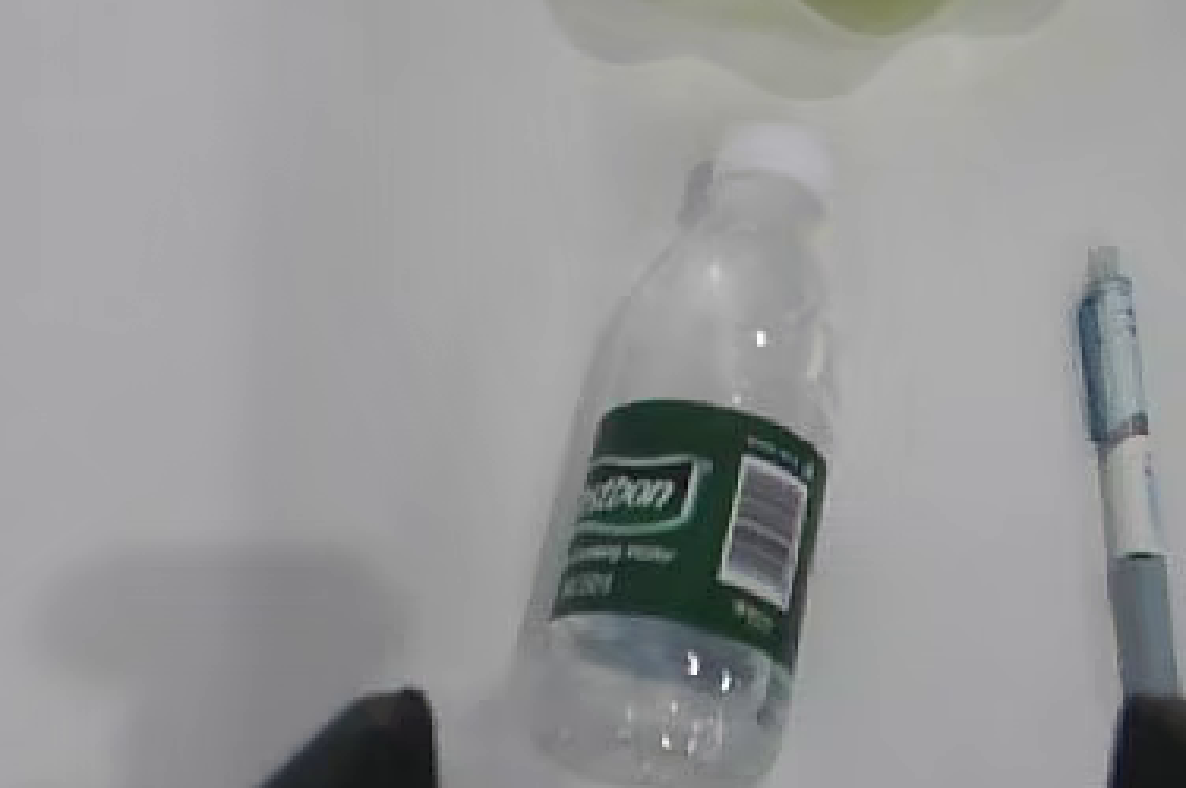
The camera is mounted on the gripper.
Q: What width must the gripper clear to close on the bottle seen at (x=657, y=669) in metres?
A: About 0.055 m
Q: length the bottle seen at (x=657, y=669) please
Measure in metres.
A: About 0.173 m
Q: For this image, determine the depth of the pen seen at (x=1105, y=319). Measure in metres.
A: About 0.419 m
Q: How far does the bottle seen at (x=657, y=669) lie from the point of view of this shot in metres?
A: About 0.335 m
